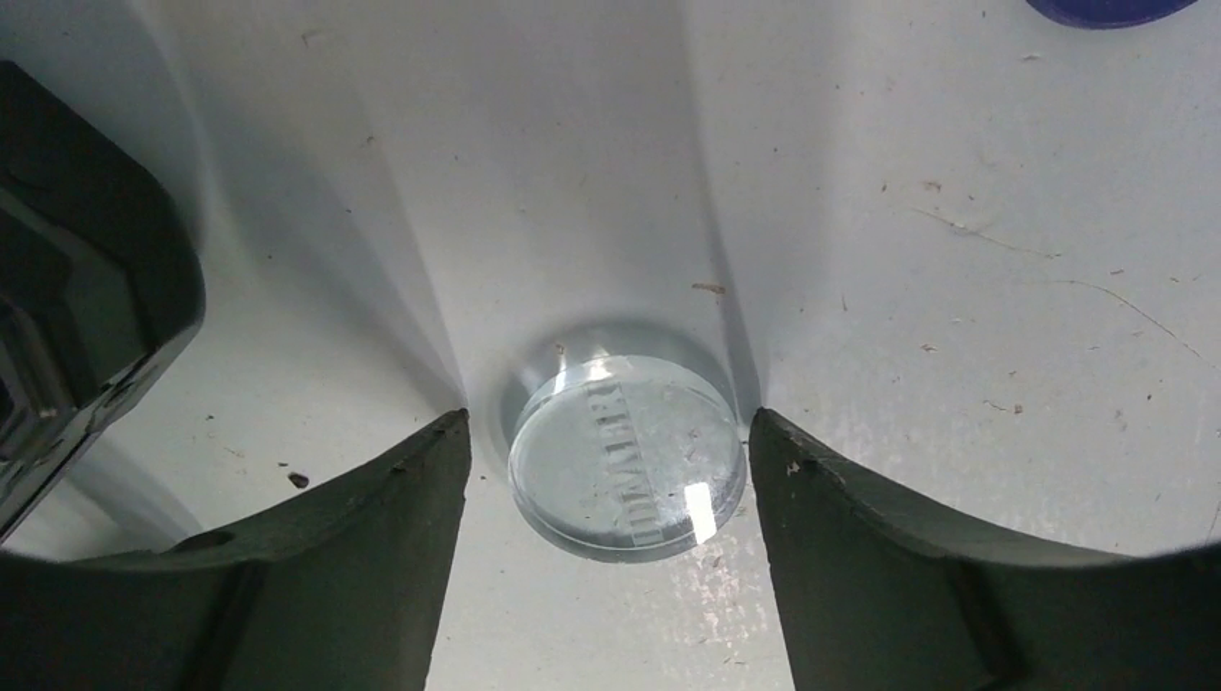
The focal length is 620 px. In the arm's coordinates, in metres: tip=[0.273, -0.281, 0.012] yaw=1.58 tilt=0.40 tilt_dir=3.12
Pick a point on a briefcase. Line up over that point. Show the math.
Briefcase: at (72, 330)
Spot straight below the gripper: (608, 423)
Offset right in the picture ≈ -0.078 m
Offset up in the picture ≈ 0.047 m
Picture right, in the arm's axes = (cos(yaw), sin(yaw)) = (cos(1.58), sin(1.58)) = (-0.009, 1.000)
Picture up, in the arm's axes = (-sin(yaw), cos(yaw)) = (-1.000, -0.009)
Move = offset right · picture right + offset up · picture up = -0.078 · (-0.009, 1.000) + 0.047 · (-1.000, -0.009) = (-0.046, -0.078) m
New position = tip + move = (0.273, -0.281) + (-0.046, -0.078) = (0.227, -0.359) m
Distance to move = √((-0.046)² + (-0.078)²) = 0.091 m
Lined up before moving (within 0.02 m)? 0.091 ≥ 0.02, so no
